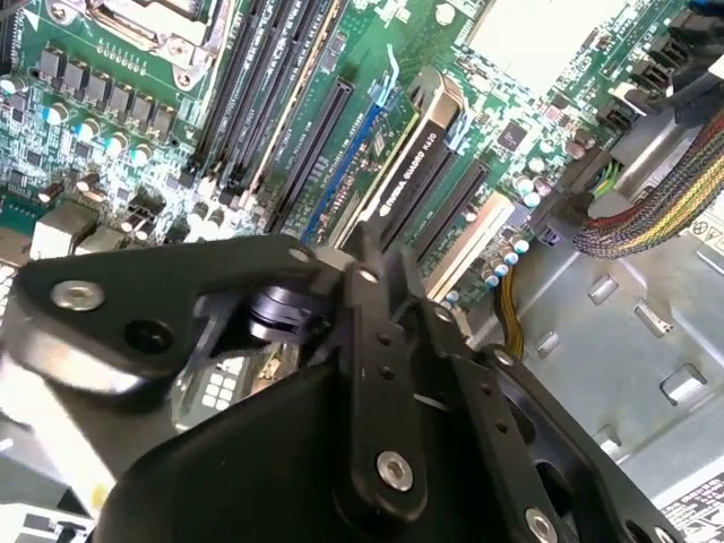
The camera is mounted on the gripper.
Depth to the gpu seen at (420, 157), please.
around 15.9 centimeters

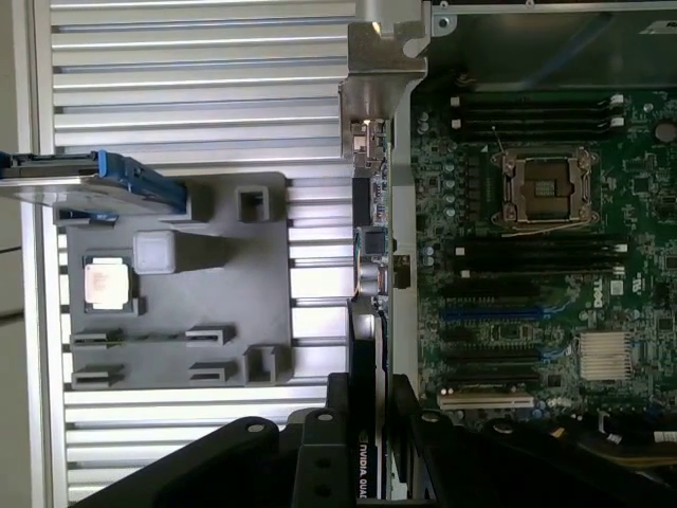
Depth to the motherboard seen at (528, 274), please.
around 39.0 centimeters

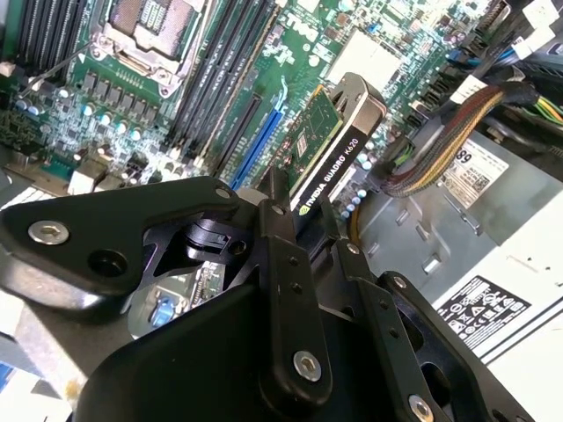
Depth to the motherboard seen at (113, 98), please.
around 28.0 centimeters

